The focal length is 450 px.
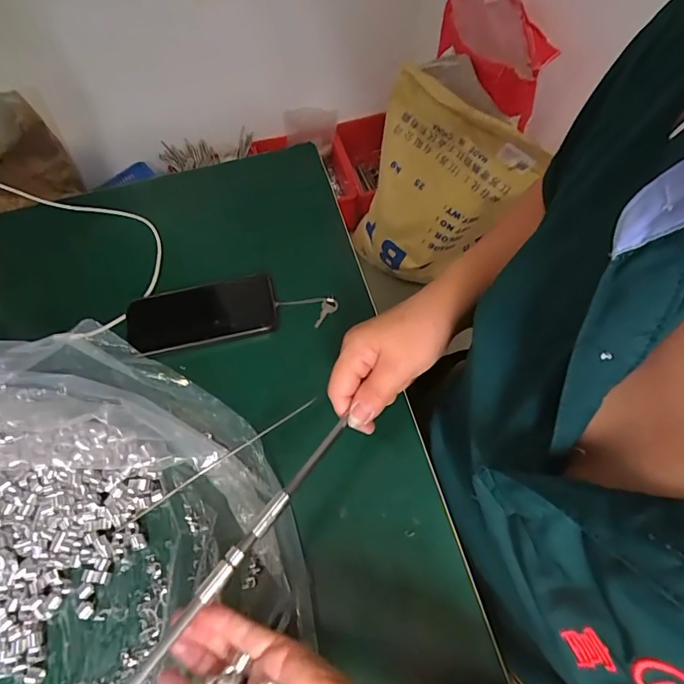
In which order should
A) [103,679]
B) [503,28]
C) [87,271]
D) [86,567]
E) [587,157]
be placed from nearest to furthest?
[587,157]
[103,679]
[86,567]
[87,271]
[503,28]

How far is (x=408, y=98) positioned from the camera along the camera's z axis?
3.544 ft

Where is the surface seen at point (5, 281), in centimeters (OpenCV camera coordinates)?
(-40.7, -7.3, 53.0)

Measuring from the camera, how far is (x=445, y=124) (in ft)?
3.550

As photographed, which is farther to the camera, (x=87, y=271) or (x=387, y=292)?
(x=387, y=292)

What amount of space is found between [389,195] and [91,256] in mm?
840

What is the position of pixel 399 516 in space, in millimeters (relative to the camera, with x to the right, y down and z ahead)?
(47, 144, 373)

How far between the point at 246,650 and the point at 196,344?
0.284 meters

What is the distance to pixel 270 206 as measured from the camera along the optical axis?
0.617 metres

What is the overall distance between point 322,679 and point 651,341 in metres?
0.237

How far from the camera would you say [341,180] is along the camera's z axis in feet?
5.435

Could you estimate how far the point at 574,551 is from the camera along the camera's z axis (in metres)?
0.201

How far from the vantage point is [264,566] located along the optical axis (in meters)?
0.350

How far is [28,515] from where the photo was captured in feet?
1.213

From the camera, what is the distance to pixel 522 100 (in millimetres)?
1060

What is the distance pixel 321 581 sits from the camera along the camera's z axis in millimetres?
342

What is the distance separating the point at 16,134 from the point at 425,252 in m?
1.072

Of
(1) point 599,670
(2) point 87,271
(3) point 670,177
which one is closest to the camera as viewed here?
(3) point 670,177

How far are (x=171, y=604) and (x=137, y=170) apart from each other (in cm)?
134.3

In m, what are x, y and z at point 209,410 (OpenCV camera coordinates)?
(-0.123, 0.063, 0.411)

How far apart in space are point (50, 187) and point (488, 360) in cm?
145.6

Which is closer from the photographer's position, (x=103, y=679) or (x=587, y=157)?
(x=587, y=157)

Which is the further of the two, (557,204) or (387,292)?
(387,292)
